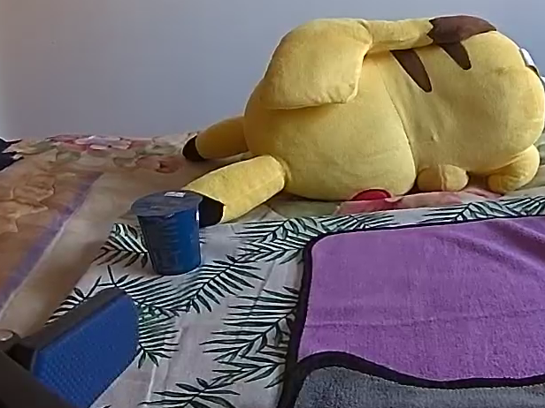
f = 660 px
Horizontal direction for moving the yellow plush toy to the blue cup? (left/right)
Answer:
left
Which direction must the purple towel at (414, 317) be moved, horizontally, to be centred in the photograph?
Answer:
left
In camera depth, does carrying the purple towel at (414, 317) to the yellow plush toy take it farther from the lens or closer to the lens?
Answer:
farther
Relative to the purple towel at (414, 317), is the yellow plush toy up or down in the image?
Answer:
up
